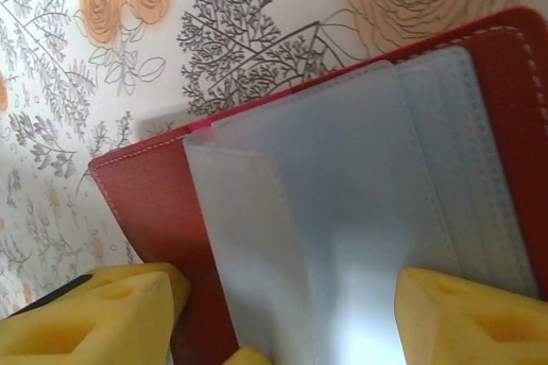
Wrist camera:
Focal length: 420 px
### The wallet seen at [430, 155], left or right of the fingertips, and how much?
right 1.2in

